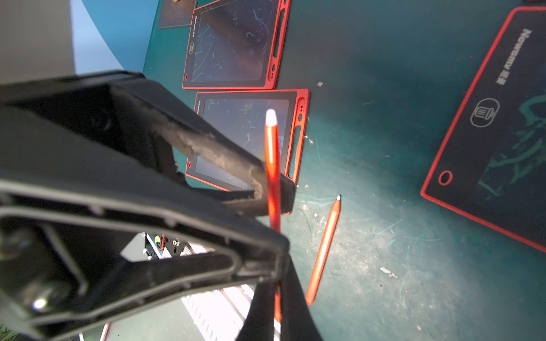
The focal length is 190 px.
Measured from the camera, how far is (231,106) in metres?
0.301

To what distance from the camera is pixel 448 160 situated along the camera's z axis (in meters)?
0.157

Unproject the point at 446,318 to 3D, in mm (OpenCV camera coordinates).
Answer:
(138, 119, 153)

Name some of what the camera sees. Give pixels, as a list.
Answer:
- stylus (272, 142)

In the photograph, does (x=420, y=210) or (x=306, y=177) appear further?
(x=306, y=177)

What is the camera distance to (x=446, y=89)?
161 millimetres

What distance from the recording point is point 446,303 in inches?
6.04

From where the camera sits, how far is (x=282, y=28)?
254 mm

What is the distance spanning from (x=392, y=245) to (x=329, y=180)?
7.9cm

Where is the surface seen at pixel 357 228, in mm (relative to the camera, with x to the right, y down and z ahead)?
(85, 65, 193)

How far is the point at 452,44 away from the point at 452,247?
0.512 feet

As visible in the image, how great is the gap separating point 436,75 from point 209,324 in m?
0.411

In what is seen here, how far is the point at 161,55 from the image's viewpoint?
44.1 centimetres

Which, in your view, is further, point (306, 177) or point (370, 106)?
point (306, 177)

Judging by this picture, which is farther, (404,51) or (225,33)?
(225,33)

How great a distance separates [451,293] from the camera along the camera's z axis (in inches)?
5.99

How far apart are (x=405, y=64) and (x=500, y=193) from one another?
0.121 meters

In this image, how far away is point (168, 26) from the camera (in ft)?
1.413
